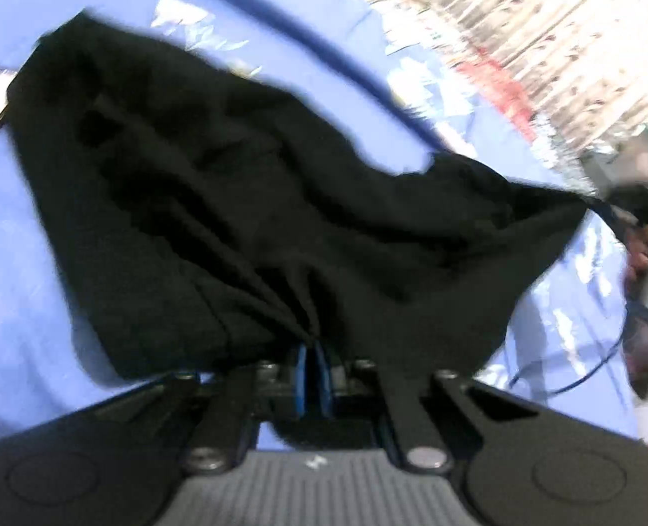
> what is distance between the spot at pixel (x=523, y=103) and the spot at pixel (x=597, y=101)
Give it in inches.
29.3
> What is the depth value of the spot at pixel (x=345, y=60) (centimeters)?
40.6
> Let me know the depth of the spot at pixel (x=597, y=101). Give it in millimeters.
1062
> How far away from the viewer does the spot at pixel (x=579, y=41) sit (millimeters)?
920
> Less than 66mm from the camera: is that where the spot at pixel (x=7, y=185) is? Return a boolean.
false
